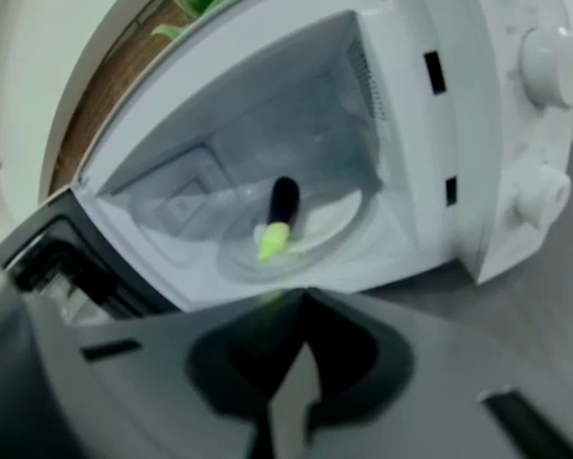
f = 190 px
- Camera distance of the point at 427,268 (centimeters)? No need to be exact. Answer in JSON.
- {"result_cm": 15}
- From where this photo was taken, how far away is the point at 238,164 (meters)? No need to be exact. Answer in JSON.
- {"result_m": 0.37}
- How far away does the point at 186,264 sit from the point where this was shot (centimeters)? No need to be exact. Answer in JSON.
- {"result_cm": 26}
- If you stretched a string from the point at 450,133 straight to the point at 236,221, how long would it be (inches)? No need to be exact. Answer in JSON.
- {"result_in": 14}
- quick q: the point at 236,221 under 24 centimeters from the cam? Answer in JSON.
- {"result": false}
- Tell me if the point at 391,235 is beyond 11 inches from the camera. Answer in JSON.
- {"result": false}
